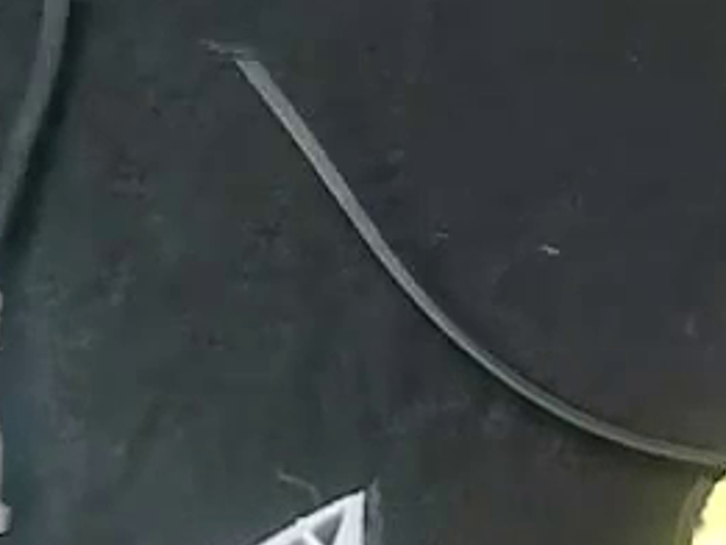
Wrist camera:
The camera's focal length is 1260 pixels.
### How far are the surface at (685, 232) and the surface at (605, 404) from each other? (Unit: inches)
Best guess: 1.4 inches.

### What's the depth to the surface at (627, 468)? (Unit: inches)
Approximately 7.7 inches.

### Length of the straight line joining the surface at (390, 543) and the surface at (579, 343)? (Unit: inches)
They're about 1.8 inches apart.

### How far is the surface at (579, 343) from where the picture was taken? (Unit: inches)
The surface at (579, 343) sits about 8.1 inches away.

